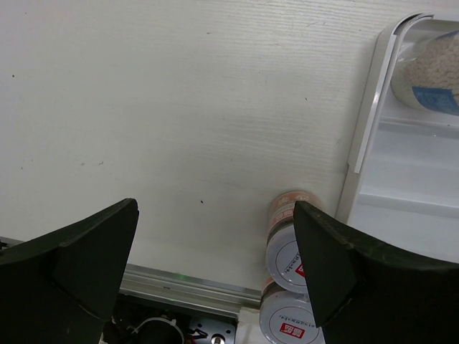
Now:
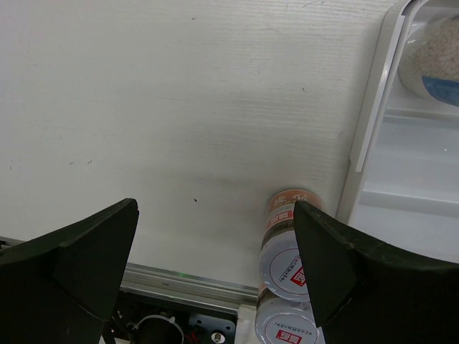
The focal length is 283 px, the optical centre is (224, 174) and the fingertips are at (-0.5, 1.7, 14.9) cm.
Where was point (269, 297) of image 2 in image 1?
[273, 291]
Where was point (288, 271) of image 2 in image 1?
[293, 263]
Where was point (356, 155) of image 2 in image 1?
[354, 159]
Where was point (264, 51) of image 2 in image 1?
[271, 64]
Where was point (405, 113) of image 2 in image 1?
[398, 121]
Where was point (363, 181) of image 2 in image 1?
[361, 184]
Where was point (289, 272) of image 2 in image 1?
[295, 263]
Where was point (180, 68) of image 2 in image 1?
[193, 77]
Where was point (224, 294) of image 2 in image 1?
[224, 298]
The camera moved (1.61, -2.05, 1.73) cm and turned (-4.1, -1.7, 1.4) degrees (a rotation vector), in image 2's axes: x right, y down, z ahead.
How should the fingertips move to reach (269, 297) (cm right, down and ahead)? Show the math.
Match in image 1: (273, 291)
Lens distortion: small
Corrected for the turn = (273, 291) rotated by (4.1, 1.7, -1.4) degrees = (283, 267)
Shift in y = 267 − 297 = -30 px
Pixels from centre = 267 − 174 = 93 px
Depth = (focal length × move down − pixels from centre × move ahead) / shift = (283 × (-2.05) − 93 × 1.73) / (-30) = (-580.15 − 160.89) / (-30) = -741.04 / (-30) = 24.7 cm
Right of the camera = (x − centre x) × depth / focal length = (269 − 224) × 24.7 / 283 = 3.9 cm
Down from the camera = (y − centre y) × depth / focal length = (297 − 174) × 24.7 / 283 = 10.7 cm
From the fingertips = (right, down, depth) − fingertips = (3.9, 10.7, 24.7) − (-0.5, 1.7, 14.9) = (4.4, 9.0, 9.8) cm
Between the fingers? no
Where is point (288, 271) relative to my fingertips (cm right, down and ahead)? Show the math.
Match in image 1: (293, 263)
Lens distortion: small
Corrected for the turn = (293, 263) rotated by (4.1, 1.7, -1.4) degrees = (302, 240)
Shift in y = 240 − 271 = -31 px
Pixels from centre = 240 − 174 = 66 px
Depth = (focal length × move down − pixels from centre × move ahead) / shift = (283 × (-2.05) − 66 × 1.73) / (-31) = (-580.15 − 114.18) / (-31) = -694.33 / (-31) = 22.4 cm
Right of the camera ≈ 5.2 cm
Down from the camera ≈ 7.8 cm
From the fingertips = (right, down, depth) − fingertips = (5.2, 7.8, 22.4) − (-0.5, 1.7, 14.9) = (5.7, 6.1, 7.5) cm
Between the fingers? no
